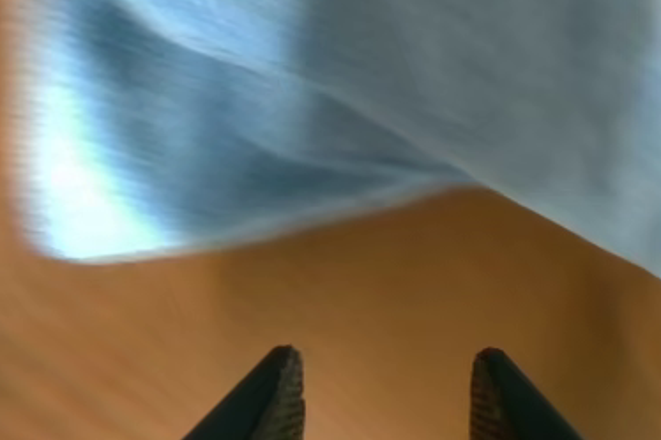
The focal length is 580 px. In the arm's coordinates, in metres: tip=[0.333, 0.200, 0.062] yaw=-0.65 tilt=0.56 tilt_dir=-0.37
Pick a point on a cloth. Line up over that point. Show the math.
Cloth: pixel (329, 43)
Where the gripper would land: (248, 247)
Gap right in the picture ≈ 0.022 m
Gap up in the picture ≈ 0.053 m
Picture right, in the arm's axes = (cos(yaw), sin(yaw)) = (cos(-0.65), sin(-0.65)) = (0.796, -0.605)
Picture up, in the arm's axes = (-sin(yaw), cos(yaw)) = (0.605, 0.796)
Move = gap right × picture right + gap up × picture up = 0.022 × (0.796, -0.605) + 0.053 × (0.605, 0.796) = (0.050, 0.029) m
Target = tip + move = (0.333, 0.200) + (0.050, 0.029) = (0.383, 0.229) m
Distance to move = √(0.050² + 0.029²) = 0.058 m
Lined up before moving (within 0.02 m)? 0.058 ≥ 0.02, so no
